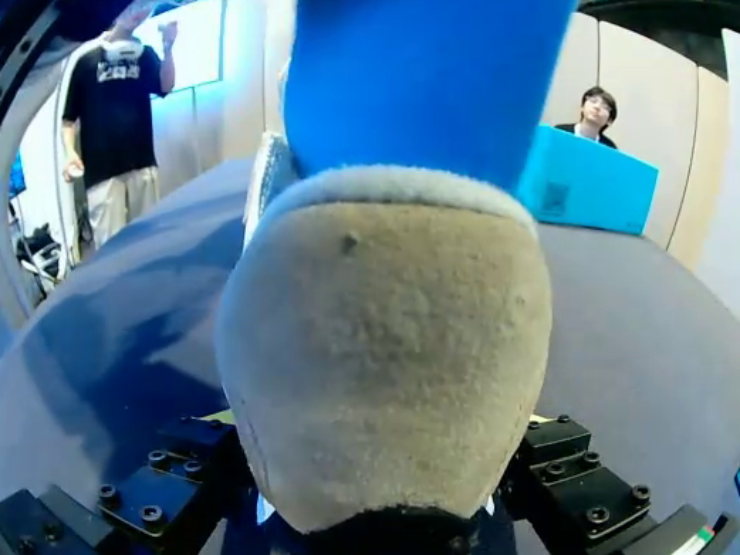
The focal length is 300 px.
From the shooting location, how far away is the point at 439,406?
0.158 feet

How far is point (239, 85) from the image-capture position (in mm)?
1511

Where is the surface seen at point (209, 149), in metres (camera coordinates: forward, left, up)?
(1.681, 1.081, 0.876)

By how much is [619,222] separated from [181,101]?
223.5 centimetres

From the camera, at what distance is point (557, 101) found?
1383mm

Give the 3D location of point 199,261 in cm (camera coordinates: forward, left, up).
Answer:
(26.4, 17.0, 1.7)

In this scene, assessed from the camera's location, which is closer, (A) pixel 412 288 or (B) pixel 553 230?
(A) pixel 412 288

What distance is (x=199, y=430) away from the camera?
0.067 metres

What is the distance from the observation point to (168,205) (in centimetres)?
44.9

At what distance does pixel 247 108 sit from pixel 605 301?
206.5 centimetres

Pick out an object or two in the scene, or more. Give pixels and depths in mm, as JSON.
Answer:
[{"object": "shoe", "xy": [385, 356], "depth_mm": 47}]

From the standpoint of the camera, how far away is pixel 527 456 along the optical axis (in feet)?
0.199

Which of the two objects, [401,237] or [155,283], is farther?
[155,283]

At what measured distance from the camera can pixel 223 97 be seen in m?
1.523

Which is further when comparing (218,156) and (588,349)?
(218,156)

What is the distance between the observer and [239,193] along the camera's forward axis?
467mm

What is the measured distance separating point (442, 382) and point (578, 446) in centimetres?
5.6

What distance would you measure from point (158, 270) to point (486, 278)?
31.2cm
